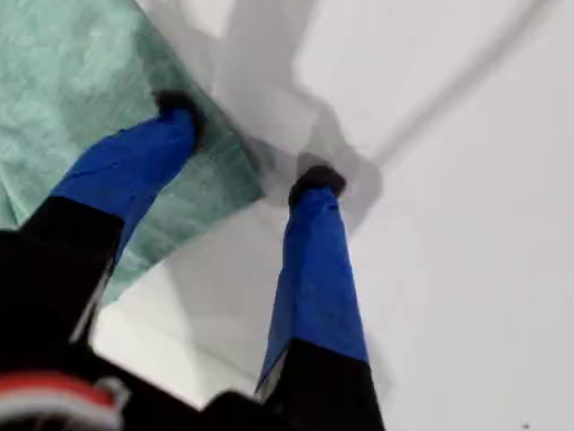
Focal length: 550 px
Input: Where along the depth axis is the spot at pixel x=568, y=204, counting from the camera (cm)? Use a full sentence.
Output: The range from the camera to the spot at pixel x=568, y=204 is 16.1 centimetres.
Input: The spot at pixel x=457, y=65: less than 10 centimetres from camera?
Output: no
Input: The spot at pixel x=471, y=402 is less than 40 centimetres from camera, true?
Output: yes
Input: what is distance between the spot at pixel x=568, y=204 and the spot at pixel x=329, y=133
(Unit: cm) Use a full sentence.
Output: The estimated distance from the spot at pixel x=329, y=133 to the spot at pixel x=568, y=204 is 7.4 centimetres.
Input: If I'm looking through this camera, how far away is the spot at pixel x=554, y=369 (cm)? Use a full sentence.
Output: From the viewpoint of this photo, the spot at pixel x=554, y=369 is 19.6 centimetres away.
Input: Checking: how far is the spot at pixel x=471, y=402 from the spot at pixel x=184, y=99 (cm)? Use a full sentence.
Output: The distance of the spot at pixel x=471, y=402 from the spot at pixel x=184, y=99 is about 16.2 centimetres.
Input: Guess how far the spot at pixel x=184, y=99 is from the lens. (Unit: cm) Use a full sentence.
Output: The spot at pixel x=184, y=99 is at a depth of 18.2 centimetres.
